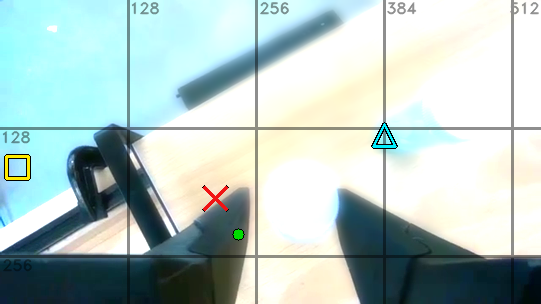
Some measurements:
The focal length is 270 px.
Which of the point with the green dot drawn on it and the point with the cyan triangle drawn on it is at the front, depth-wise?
It's the point with the green dot drawn on it.

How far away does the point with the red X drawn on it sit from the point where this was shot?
16 cm, roughly.

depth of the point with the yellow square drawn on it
Around 104 cm.

